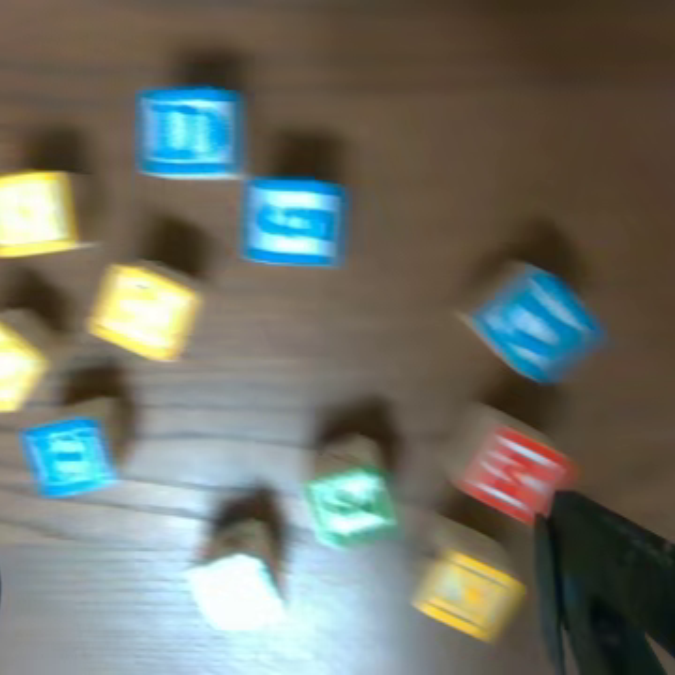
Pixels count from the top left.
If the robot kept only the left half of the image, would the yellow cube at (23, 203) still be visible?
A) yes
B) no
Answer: A
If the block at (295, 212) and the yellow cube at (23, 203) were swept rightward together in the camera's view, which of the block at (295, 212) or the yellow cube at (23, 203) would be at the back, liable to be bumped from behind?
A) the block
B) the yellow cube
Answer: B
